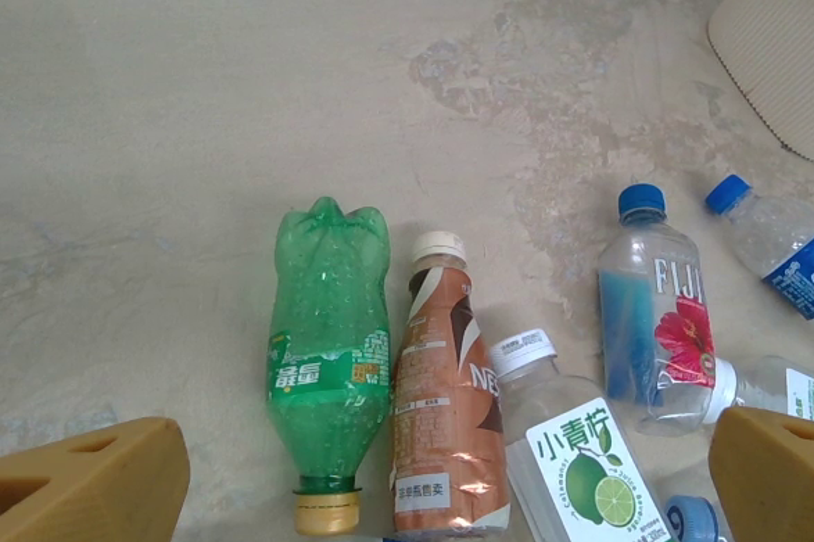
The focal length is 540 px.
Query: Suppose the robot picks up the lime-labelled bottle at pixel (576,456), then the brown bottle at pixel (444,394). Which way does its hand move between the picks, left or right?
Result: left
Query: If you stood behind the lens, would the brown bottle at pixel (444,394) be on your right compared to the lime-labelled bottle at pixel (576,456)?
Result: no
Query: Would the green bottle at pixel (329,352) survive a crop that discards everything to the right of the gripper?
Result: yes
